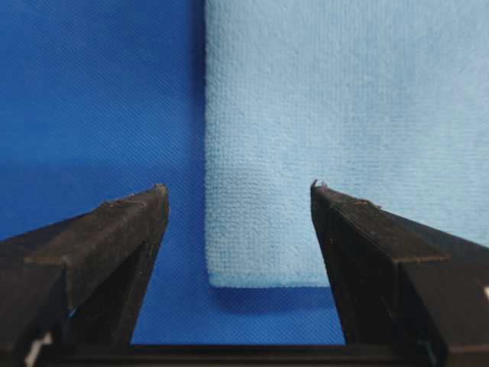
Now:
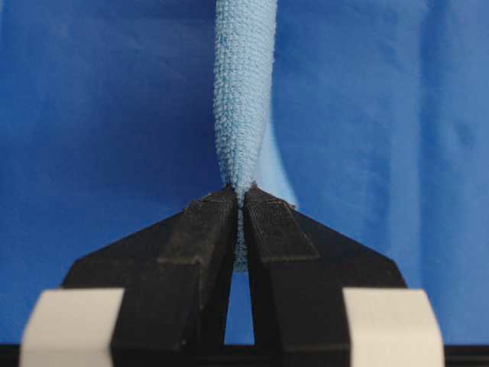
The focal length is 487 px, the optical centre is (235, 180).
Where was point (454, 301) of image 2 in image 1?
out of view
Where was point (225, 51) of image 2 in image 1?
moved
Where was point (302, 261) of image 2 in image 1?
on the gripper
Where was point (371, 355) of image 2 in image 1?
on the gripper
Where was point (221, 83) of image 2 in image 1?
moved
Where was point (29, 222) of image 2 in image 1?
out of view
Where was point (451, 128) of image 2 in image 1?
out of view
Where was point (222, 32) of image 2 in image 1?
moved
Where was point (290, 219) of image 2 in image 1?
on the gripper
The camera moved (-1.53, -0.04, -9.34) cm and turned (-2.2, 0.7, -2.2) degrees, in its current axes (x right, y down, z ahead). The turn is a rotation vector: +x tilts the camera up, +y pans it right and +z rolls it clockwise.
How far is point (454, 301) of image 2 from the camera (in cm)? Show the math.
Match in image 1: out of view, so can't triangulate
Depth ≈ 27.1 cm
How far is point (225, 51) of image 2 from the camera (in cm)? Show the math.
Match in image 1: it moved, so can't triangulate
Depth ≈ 14.6 cm
